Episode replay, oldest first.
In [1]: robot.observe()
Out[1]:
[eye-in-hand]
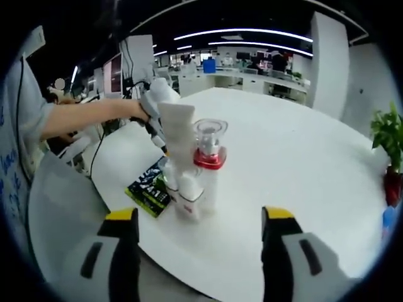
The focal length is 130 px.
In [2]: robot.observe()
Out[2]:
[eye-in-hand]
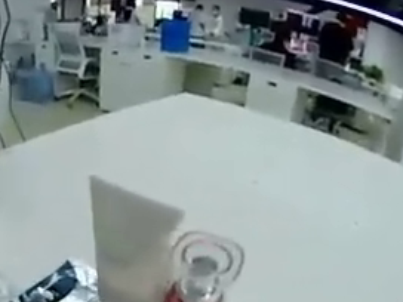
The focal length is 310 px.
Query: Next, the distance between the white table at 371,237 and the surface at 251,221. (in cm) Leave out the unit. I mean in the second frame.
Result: 24.7
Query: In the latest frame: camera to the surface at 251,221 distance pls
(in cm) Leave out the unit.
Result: 49.3
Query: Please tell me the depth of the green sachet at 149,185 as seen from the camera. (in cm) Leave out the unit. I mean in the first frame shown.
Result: 28.0
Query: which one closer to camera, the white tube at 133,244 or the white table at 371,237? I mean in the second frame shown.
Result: white tube
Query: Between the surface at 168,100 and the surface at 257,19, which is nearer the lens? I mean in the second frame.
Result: surface at 168,100
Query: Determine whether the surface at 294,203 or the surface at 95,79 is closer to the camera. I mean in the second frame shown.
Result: surface at 294,203
